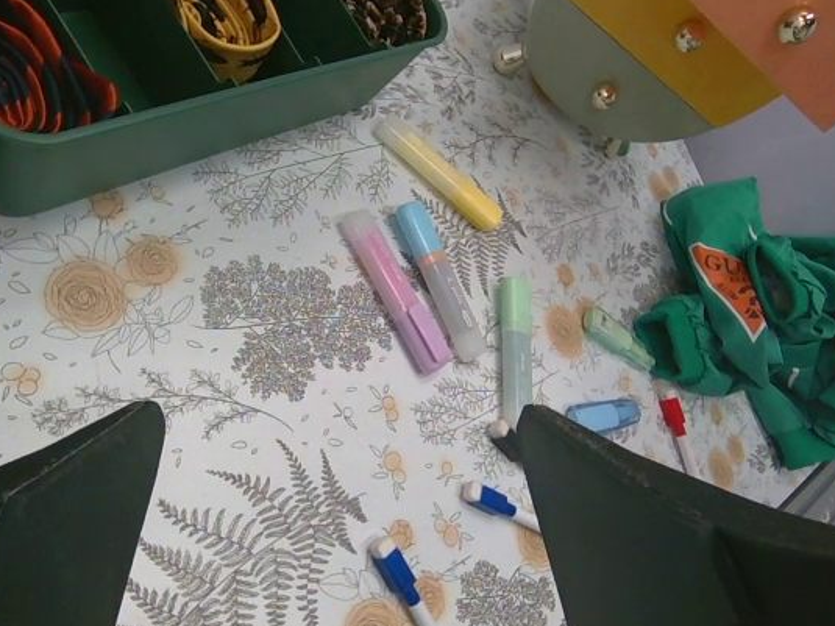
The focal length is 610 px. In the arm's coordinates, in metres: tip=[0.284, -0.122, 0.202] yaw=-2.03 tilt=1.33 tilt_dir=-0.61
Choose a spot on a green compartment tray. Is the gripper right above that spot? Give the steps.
Green compartment tray: at (113, 21)
Going straight down, the gripper lands at: (142, 509)
Offset right in the picture ≈ -0.061 m
Offset up in the picture ≈ 0.260 m
Picture right, in the arm's axes = (cos(yaw), sin(yaw)) = (cos(-2.03), sin(-2.03)) = (-0.443, -0.896)
Picture up, in the arm's axes = (-sin(yaw), cos(yaw)) = (0.896, -0.443)
Move = offset right × picture right + offset up × picture up = -0.061 × (-0.443, -0.896) + 0.260 × (0.896, -0.443) = (0.260, -0.061) m
New position = tip + move = (0.284, -0.122) + (0.260, -0.061) = (0.544, -0.183) m
Distance to move = √(0.260² + (-0.061)²) = 0.267 m
Lined up (within 0.02 m)? 0.267 ≥ 0.02, so no
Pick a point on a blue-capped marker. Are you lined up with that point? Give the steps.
Blue-capped marker: at (386, 554)
Going straight down, the gripper lands at: (142, 509)
Offset right in the picture ≈ 0.135 m
Offset up in the picture ≈ -0.015 m
Picture right, in the arm's axes = (cos(yaw), sin(yaw)) = (cos(-2.03), sin(-2.03)) = (-0.443, -0.896)
Picture up, in the arm's axes = (-sin(yaw), cos(yaw)) = (0.896, -0.443)
Move = offset right × picture right + offset up × picture up = 0.135 × (-0.443, -0.896) + (-0.015) × (0.896, -0.443) = (-0.073, -0.114) m
New position = tip + move = (0.284, -0.122) + (-0.073, -0.114) = (0.211, -0.236) m
Distance to move = √((-0.073)² + (-0.114)²) = 0.135 m
Lined up (within 0.02 m)? 0.135 ≥ 0.02, so no
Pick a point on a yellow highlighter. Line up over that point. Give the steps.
Yellow highlighter: at (394, 133)
Going straight down, the gripper lands at: (142, 509)
Offset right in the picture ≈ 0.136 m
Offset up in the picture ≈ 0.275 m
Picture right, in the arm's axes = (cos(yaw), sin(yaw)) = (cos(-2.03), sin(-2.03)) = (-0.443, -0.896)
Picture up, in the arm's axes = (-sin(yaw), cos(yaw)) = (0.896, -0.443)
Move = offset right × picture right + offset up × picture up = 0.136 × (-0.443, -0.896) + 0.275 × (0.896, -0.443) = (0.186, -0.244) m
New position = tip + move = (0.284, -0.122) + (0.186, -0.244) = (0.470, -0.366) m
Distance to move = √(0.186² + (-0.244)²) = 0.307 m
Lined up before moving (within 0.02 m)? 0.307 ≥ 0.02, so no
